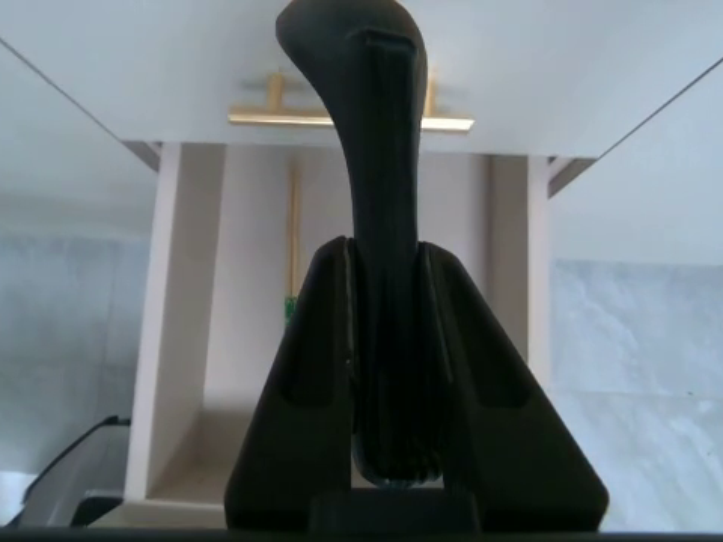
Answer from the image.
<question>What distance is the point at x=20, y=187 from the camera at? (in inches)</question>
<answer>22.3 in</answer>
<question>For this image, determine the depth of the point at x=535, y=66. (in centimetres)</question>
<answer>31.9 cm</answer>
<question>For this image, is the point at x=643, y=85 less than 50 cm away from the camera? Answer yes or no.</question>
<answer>Yes</answer>
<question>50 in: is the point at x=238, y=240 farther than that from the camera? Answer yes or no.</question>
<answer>No</answer>
